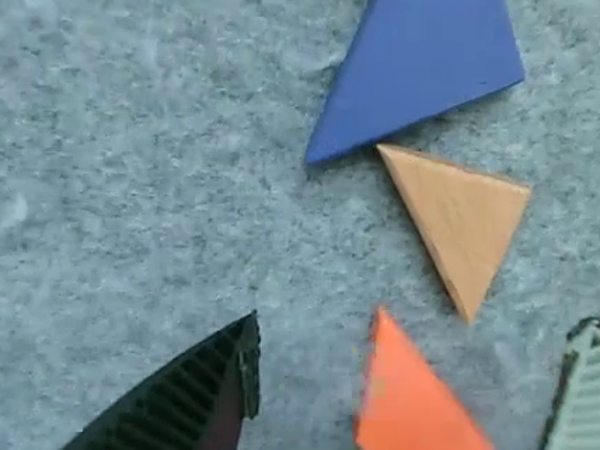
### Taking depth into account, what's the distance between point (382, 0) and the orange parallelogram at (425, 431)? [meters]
Somewhere around 0.099 m.

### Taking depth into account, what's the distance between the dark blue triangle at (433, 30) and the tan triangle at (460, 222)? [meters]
Somewhere around 0.040 m.

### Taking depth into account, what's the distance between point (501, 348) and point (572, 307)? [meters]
Somewhere around 0.019 m.

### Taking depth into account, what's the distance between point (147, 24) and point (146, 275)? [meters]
Somewhere around 0.056 m.

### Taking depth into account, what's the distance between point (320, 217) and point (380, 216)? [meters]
Somewhere around 0.014 m.

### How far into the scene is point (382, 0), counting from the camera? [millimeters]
Around 123 mm.

